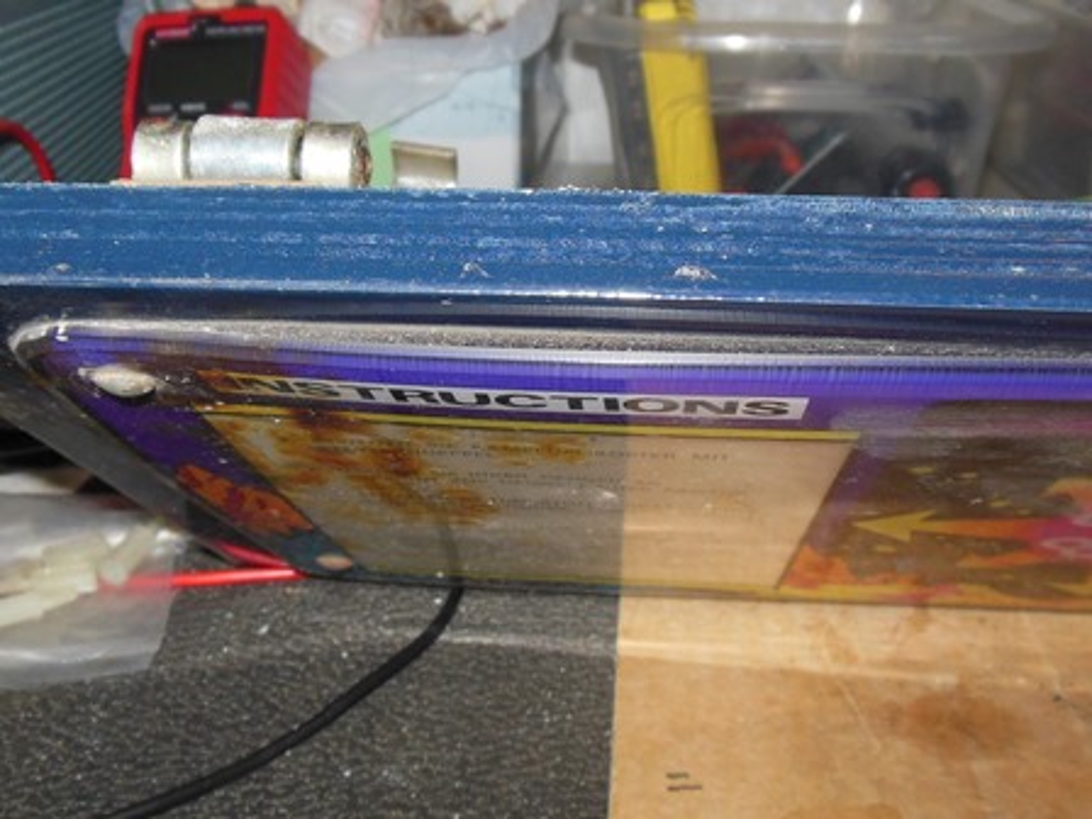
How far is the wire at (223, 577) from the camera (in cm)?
31.0
